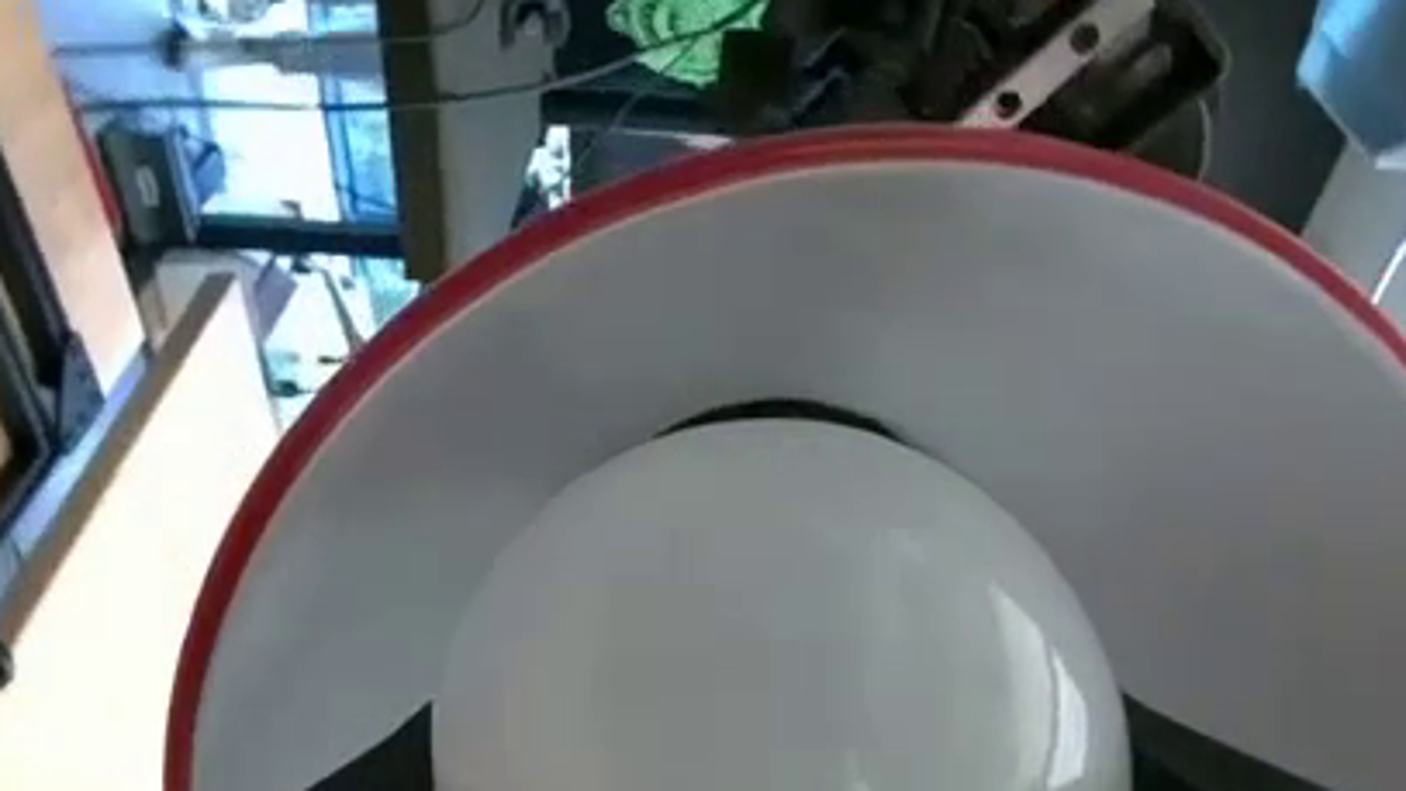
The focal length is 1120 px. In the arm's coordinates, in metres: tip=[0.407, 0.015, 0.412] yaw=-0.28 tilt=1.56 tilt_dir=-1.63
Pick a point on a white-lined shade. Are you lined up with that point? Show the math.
White-lined shade: pixel (1349, 492)
Spot straight below the gripper: (789, 736)
Error right in the image ~ 0.027 m
Error up in the image ~ -0.006 m (measured in the arm's xy plane; from this camera angle, the point appears above the landing spot)
Image right, in the arm's axes = (cos(yaw), sin(yaw)) = (cos(-0.28), sin(-0.28)) = (0.961, -0.276)
Image up, in the arm's axes = (-sin(yaw), cos(yaw)) = (0.276, 0.961)
Move = error right * image right + error up * image up = 0.027 * (0.961, -0.276) + (-0.006) * (0.276, 0.961) = (0.024, -0.013) m
Goal = tip + move = (0.407, 0.015) + (0.024, -0.013) = (0.431, 0.002) m
Distance to move = sqrt(0.024**2 + (-0.013)**2) = 0.027 m
Lined up (within 0.02 m)? 0.027 >= 0.02, so no
